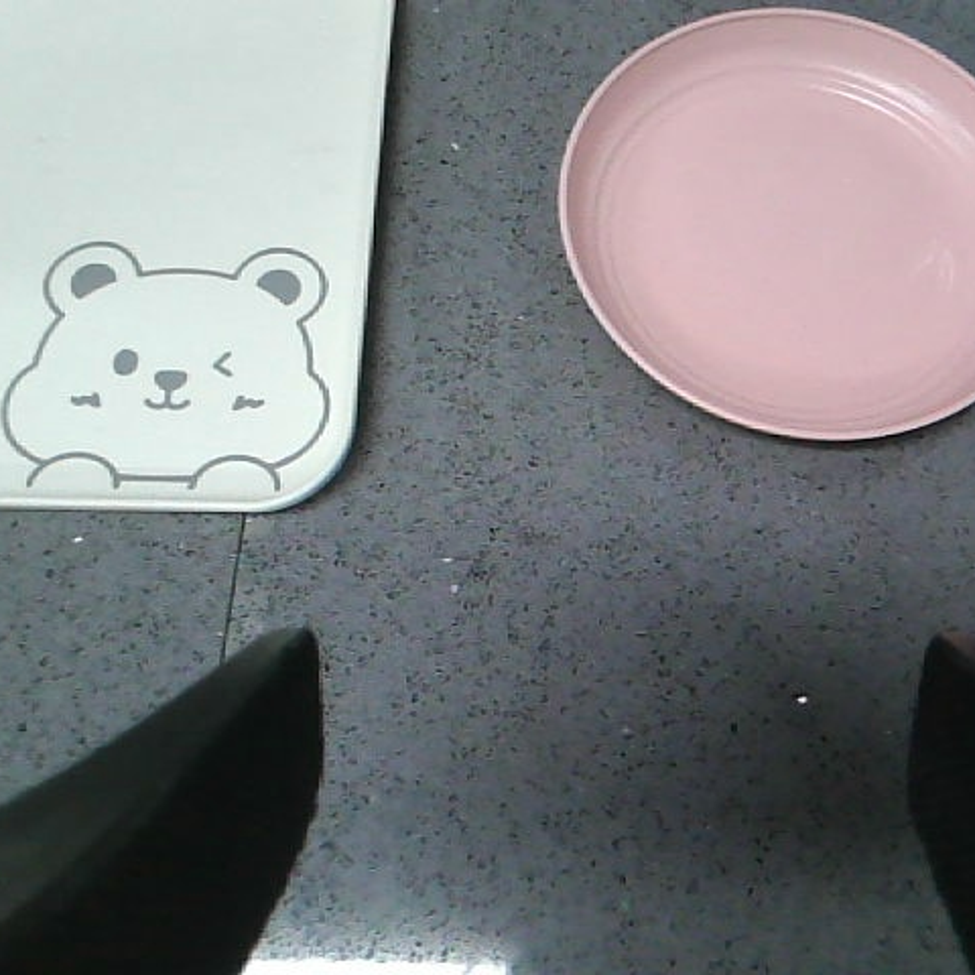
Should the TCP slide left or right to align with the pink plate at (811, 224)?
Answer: Right, judging by the image.
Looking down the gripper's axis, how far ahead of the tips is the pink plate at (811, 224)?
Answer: It's 32.9 cm.
